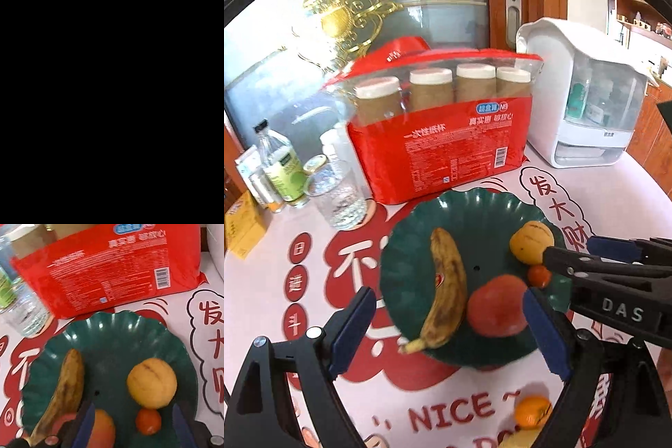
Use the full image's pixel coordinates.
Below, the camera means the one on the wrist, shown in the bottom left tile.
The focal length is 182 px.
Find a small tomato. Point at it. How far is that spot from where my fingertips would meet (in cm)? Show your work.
Where the fingertips would meet: at (134, 407), depth ≈ 12.9 cm
Small tomato: at (148, 421), depth ≈ 18.0 cm
Ahead = object depth - fingertip depth = 18.0 - 12.9 = 5.1 cm
Right of the fingertips ≈ 1.5 cm
Down from the fingertips ≈ 3.0 cm
Straight-line distance = sqrt(ahead^2 + right^2 + down^2) = sqrt(5.1^2 + 1.5^2 + 3.0^2) = 6.1 cm
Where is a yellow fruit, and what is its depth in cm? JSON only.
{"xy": [152, 383], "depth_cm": 17.2}
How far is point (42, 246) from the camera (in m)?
0.186
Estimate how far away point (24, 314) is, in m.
0.294
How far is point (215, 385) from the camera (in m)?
0.208
